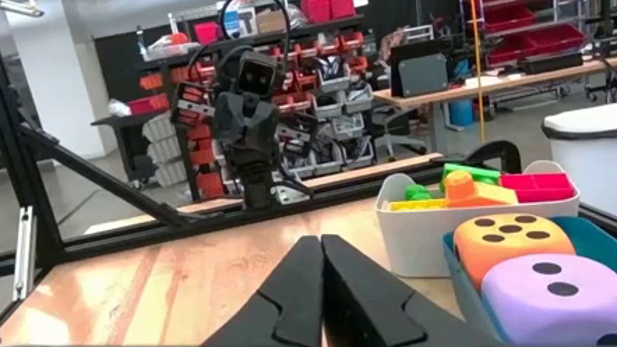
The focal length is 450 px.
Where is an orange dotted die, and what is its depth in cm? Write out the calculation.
Pixel: (496, 237)
Endpoints: (460, 259), (556, 224)
Span in pixels = √((556 − 460)² + (259 − 224)²) = 102 px
Physical span ≈ 8.4 cm
Depth = focal length × physical span / span in pixels = 450 × 8.4 / 102 = 37.1 cm
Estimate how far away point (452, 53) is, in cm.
243.2
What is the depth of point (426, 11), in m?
5.003
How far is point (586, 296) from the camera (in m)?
0.273
